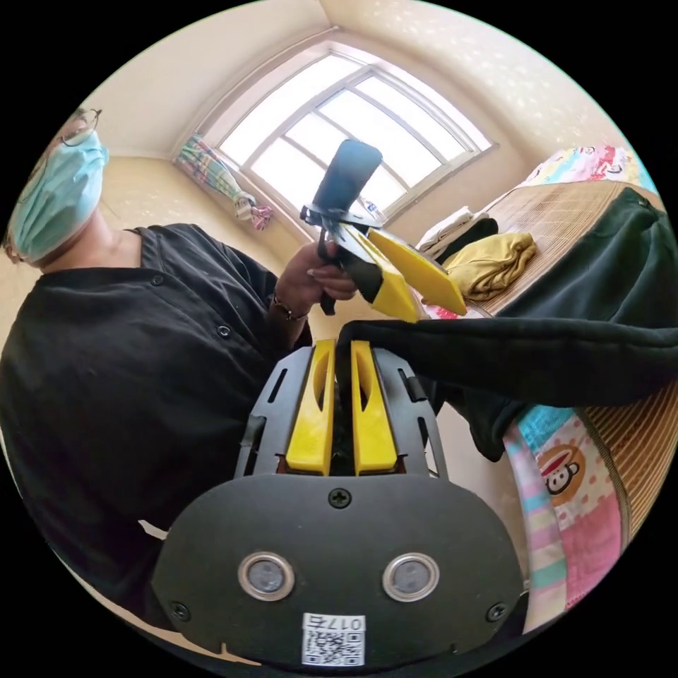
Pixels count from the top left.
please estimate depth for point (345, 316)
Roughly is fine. 6 feet
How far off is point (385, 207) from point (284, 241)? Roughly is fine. 3 feet
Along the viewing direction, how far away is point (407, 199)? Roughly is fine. 4 feet
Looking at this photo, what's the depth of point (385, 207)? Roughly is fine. 5 feet
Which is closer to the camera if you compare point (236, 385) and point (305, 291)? point (236, 385)
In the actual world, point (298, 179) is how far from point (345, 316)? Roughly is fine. 4 feet
